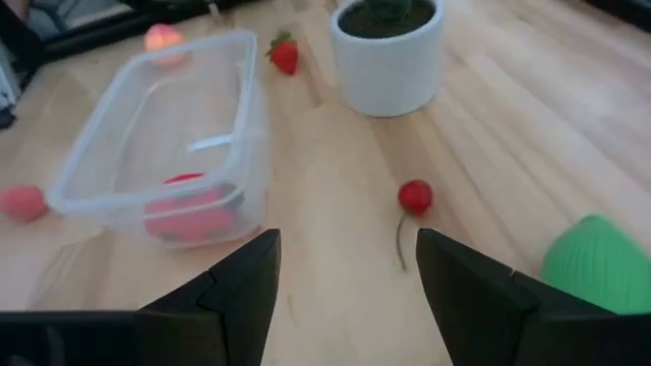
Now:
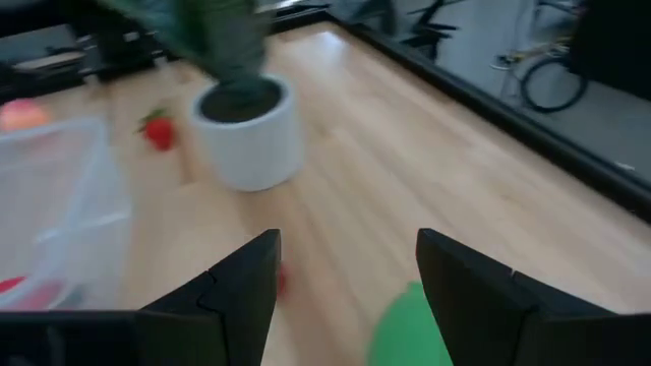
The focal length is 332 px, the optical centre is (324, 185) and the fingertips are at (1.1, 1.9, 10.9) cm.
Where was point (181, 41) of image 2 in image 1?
out of view
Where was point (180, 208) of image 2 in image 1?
[313, 130]
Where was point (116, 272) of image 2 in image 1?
[261, 184]
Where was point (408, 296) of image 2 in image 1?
[580, 230]
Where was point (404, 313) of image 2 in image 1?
[575, 248]
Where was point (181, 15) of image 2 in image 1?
out of view
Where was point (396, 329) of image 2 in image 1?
[566, 263]
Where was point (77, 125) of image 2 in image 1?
[230, 37]
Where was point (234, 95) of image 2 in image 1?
[383, 7]
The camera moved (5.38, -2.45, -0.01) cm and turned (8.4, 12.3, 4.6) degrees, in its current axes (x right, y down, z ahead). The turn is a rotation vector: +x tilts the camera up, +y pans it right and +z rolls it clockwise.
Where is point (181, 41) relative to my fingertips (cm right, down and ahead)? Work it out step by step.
Match in image 1: out of view, so can't triangulate
Depth by eye ≈ 22.6 cm
Right of the camera ≈ -9.9 cm
Down from the camera ≈ -10.0 cm
From the fingertips = (right, down, depth) - fingertips = (-9.9, -10.0, 22.6) - (1.1, 1.9, 10.9) = (-11.0, -11.9, 11.7) cm
Between the fingers? no
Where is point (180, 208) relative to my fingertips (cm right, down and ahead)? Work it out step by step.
Match in image 1: (313, 130)
Lens distortion: small
With the camera's turn undone = (313, 130) rotated by (-8.4, -12.3, -4.6) degrees = (238, 182)
Shift in x = 238 - 180 = 58 px
Pixels from centre = 238 - 324 = -86 px
Depth = (focal length · move right - pixels from centre · move ahead) / shift = (332 · 5.38 - (-86) · (-0.01)) / 58 = (1786.16 - 0.86) / 58 = 1785.3 / 58 = 30.8 cm
Right of the camera = (x - centre x) · depth / focal length = (180 - 324) · 30.8 / 332 = -13.4 cm
Down from the camera = (y - centre y) · depth / focal length = (208 - 185) · 30.8 / 332 = 2.1 cm
From the fingertips = (right, down, depth) - fingertips = (-13.4, 2.1, 30.8) - (1.1, 1.9, 10.9) = (-14.5, 0.2, 19.9) cm
Between the fingers? no
